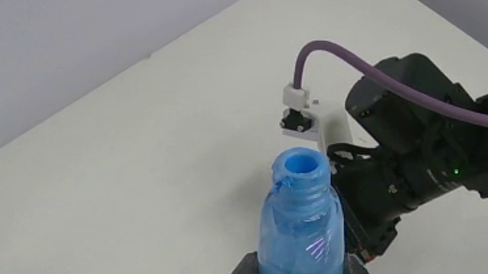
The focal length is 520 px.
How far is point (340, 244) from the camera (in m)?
0.116
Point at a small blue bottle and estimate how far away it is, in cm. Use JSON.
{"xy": [301, 230], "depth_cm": 10.6}
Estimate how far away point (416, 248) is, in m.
0.608
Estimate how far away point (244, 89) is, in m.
0.677
